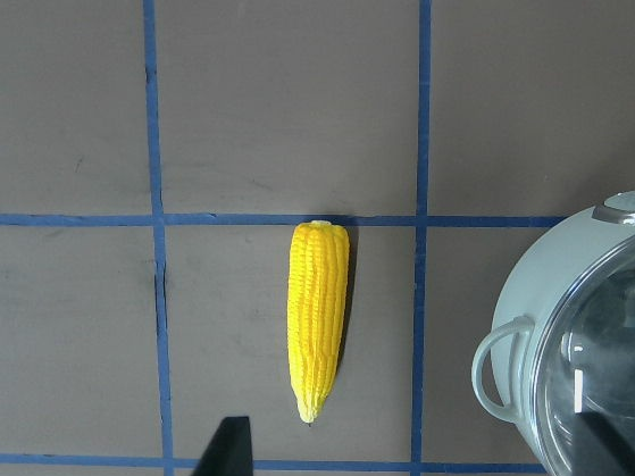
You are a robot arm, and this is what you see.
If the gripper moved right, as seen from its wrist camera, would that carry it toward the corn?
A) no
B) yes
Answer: A
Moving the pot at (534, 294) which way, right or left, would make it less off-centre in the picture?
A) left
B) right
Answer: A
